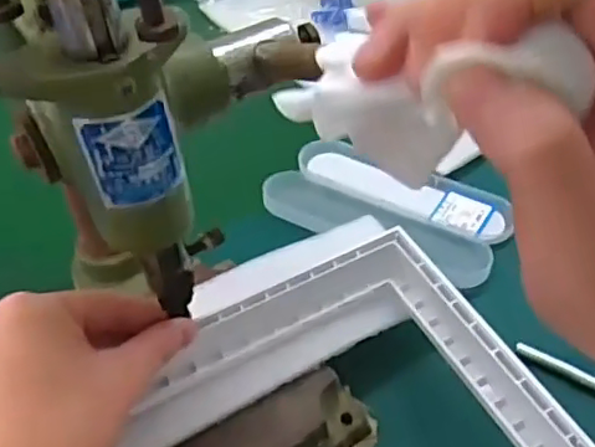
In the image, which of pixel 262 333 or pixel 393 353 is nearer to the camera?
pixel 262 333

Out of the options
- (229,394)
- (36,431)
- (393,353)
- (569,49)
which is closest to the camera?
(569,49)

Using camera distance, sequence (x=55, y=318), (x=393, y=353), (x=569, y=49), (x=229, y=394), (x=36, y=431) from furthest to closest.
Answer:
(x=393, y=353) → (x=229, y=394) → (x=55, y=318) → (x=36, y=431) → (x=569, y=49)

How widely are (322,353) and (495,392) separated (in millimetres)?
98

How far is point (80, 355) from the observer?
0.323 m

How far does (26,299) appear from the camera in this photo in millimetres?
328

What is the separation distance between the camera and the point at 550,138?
16.0cm

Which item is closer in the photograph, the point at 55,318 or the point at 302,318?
the point at 55,318

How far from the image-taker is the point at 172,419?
1.246ft

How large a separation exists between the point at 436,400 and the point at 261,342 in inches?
4.82

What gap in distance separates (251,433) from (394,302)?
0.106 meters

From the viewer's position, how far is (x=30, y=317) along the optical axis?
322mm

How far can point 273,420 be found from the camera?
39.1 cm

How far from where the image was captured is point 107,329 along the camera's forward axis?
0.353m

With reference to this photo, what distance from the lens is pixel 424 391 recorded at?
457 millimetres

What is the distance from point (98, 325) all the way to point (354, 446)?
153mm

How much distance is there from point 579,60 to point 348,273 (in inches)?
10.08

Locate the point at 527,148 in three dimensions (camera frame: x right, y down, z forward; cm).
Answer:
(5.3, -1.7, 16.2)

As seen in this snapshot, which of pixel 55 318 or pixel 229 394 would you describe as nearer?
pixel 55 318

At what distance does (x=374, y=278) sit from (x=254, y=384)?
0.089 metres

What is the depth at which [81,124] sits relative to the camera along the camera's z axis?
0.276 metres

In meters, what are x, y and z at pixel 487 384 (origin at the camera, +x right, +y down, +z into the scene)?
(0.099, 0.084, 0.370)

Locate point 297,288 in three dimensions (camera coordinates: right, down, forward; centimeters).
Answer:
(0.1, 3.6, 40.9)
